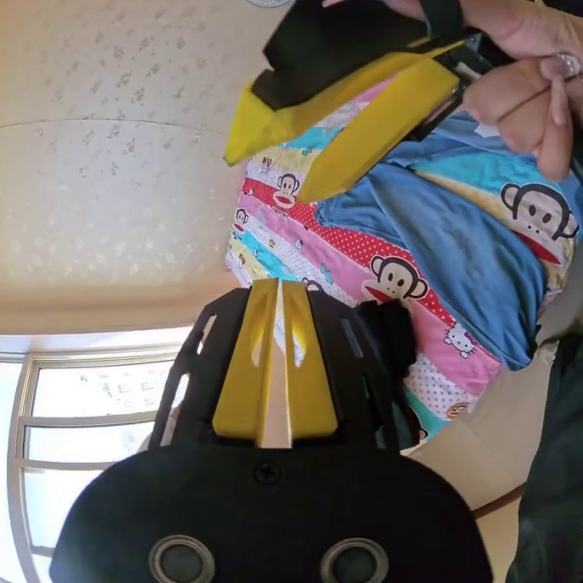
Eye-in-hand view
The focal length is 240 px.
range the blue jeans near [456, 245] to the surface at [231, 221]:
1.70 m
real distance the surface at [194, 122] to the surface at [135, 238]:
0.96 m
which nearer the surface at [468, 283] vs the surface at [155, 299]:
The surface at [468, 283]
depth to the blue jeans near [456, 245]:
0.56 m
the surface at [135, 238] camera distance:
1.56 m
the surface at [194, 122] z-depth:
1.29 m
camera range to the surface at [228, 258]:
2.03 m
